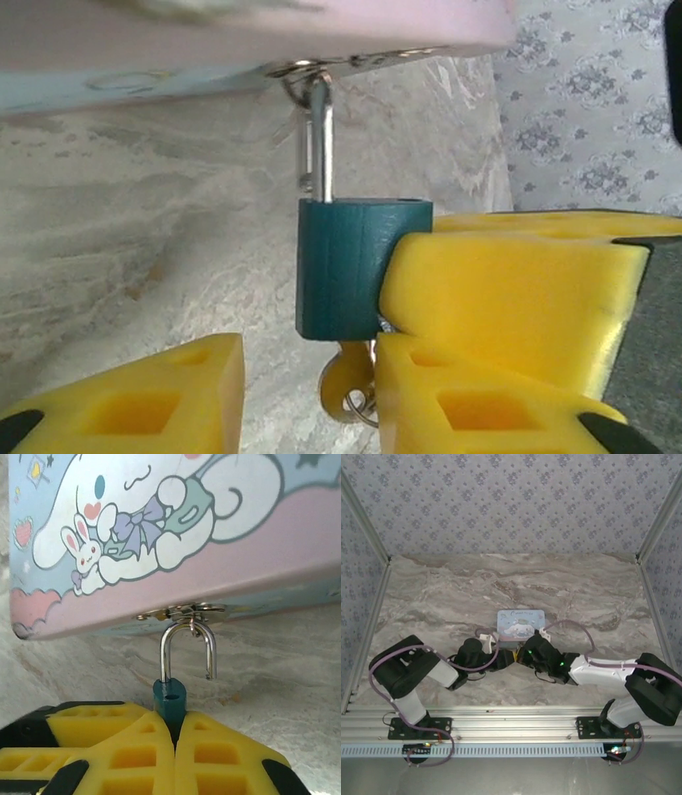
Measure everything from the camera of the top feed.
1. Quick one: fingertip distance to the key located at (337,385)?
12 millimetres
